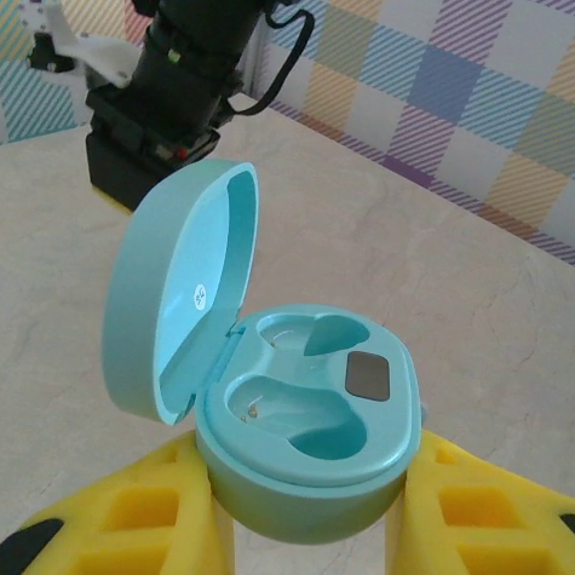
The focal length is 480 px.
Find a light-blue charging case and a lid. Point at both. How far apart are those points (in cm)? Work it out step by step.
Light-blue charging case: pixel (312, 442), depth ≈ 8.2 cm
Lid: pixel (185, 297), depth ≈ 9.6 cm
Offset across the image ≈ 3.5 cm
Depth offset = 9.6 - 8.2 = 1.4 cm
Total distance = sqrt(offset across the image^2 + depth offset^2) = sqrt(3.5^2 + 1.4^2) = 3.8 cm
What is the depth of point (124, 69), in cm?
31.5
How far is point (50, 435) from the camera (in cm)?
30.3
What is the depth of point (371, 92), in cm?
75.9
